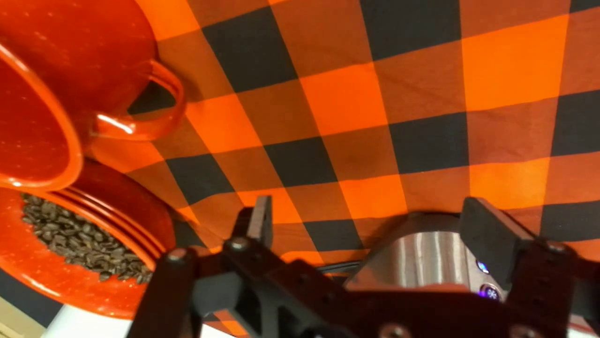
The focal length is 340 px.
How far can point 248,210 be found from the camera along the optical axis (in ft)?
0.488

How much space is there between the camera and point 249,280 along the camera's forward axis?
0.102 m

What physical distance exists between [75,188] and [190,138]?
0.073m

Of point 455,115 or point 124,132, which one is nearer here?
point 124,132

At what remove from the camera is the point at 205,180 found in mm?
255

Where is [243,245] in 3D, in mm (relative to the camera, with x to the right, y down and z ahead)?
(-19, 25, 114)

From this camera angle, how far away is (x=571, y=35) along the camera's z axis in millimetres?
147

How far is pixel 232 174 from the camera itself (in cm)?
24.6

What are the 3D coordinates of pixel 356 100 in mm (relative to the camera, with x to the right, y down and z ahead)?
(30, -38, 187)

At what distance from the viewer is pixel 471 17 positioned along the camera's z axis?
150mm

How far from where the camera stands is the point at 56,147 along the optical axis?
0.178m

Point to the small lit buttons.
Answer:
(490,292)

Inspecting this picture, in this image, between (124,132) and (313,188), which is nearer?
(124,132)

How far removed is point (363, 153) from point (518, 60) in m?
0.090

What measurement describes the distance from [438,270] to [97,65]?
20.8cm

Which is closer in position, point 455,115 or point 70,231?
point 455,115

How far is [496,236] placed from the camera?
0.430ft

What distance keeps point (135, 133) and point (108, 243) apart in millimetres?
154
